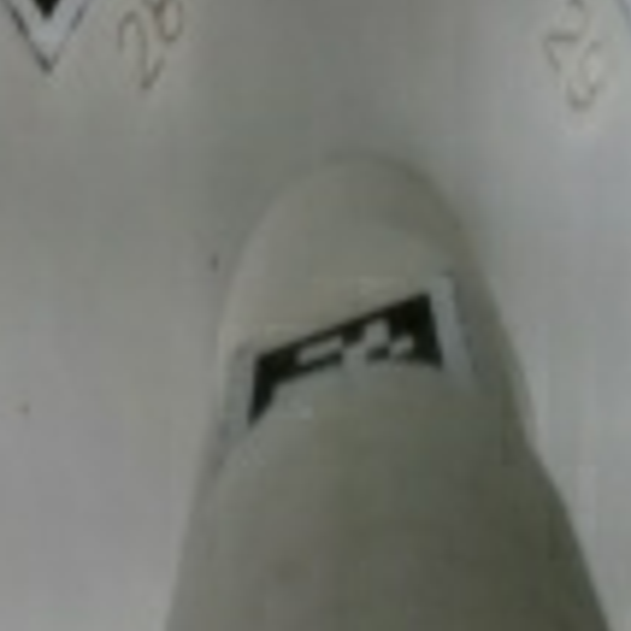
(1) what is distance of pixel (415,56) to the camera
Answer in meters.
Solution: I'd estimate 0.137 m.
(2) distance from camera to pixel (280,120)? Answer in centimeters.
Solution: I'd say 13.8 cm.
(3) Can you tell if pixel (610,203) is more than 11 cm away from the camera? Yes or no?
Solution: Yes.
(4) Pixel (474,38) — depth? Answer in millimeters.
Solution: I'd estimate 137 mm.
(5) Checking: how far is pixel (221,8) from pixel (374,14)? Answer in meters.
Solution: Around 0.022 m, point to point.
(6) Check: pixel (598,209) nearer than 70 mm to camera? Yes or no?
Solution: No.
